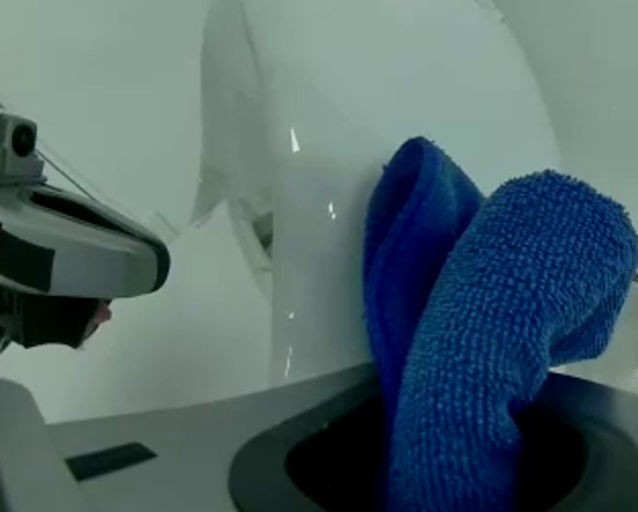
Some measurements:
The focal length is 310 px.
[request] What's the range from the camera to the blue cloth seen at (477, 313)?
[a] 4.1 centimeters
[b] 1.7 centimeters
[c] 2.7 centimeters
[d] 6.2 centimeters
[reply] d
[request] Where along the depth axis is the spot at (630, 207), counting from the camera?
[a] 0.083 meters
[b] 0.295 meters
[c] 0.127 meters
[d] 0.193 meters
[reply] b
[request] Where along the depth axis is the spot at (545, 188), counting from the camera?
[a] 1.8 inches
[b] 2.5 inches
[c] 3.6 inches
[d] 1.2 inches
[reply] b
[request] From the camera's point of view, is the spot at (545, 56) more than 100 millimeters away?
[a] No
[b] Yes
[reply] b
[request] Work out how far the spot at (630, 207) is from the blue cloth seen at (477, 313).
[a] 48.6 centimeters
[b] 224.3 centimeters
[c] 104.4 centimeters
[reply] a
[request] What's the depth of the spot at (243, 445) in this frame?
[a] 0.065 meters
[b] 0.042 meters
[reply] a
